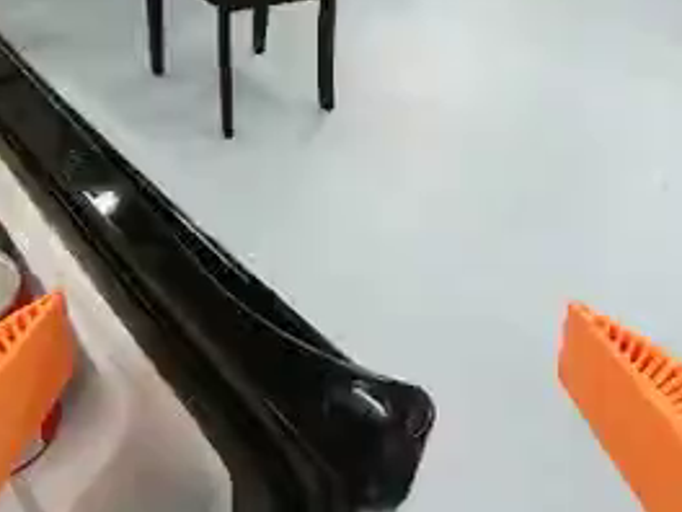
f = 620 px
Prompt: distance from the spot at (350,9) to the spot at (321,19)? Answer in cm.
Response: 87.5cm

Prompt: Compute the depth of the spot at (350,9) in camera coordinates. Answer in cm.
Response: 250.8cm

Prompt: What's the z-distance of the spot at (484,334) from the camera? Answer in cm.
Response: 125.8cm

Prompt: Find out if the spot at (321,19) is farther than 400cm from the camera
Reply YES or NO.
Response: NO

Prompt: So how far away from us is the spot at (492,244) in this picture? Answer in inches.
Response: 57.9in

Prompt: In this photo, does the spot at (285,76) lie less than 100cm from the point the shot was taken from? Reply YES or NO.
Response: NO

